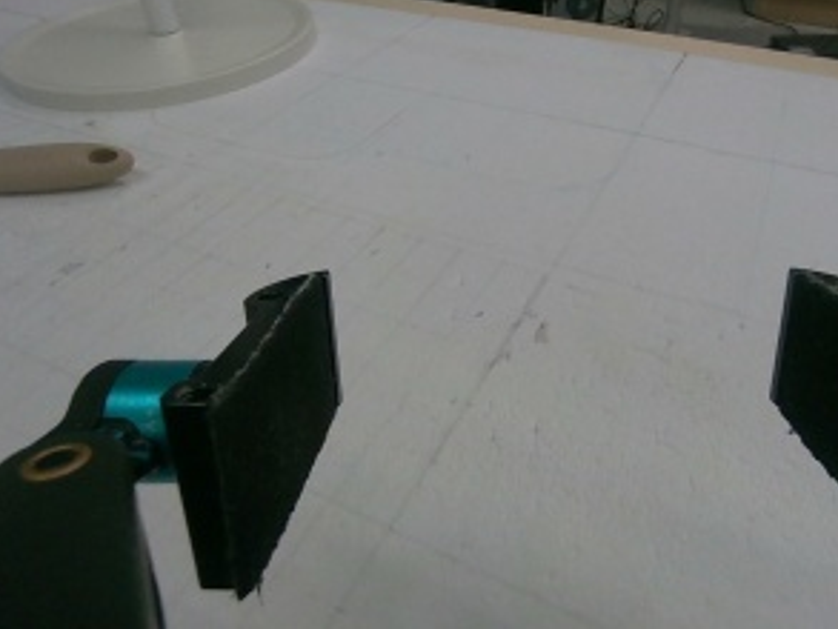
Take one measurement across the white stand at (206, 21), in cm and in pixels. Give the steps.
Actual size ≈ 20.3 cm
Edges: (25, 31), (310, 16)
Size in pixels = √((310 − 25)² + (31 − 16)²) = 285 px
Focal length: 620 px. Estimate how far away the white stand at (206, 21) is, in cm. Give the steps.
Distance = focal length × actual size ÷ size in pixels = 620 × 20.3 ÷ 285 = 44.2 cm
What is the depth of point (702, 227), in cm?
27.8
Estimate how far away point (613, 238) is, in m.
0.272
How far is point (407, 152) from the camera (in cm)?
32.9
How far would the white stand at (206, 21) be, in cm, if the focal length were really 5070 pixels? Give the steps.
Distance = focal length × actual size ÷ size in pixels = 5070 × 20.3 ÷ 285 = 361.1 cm
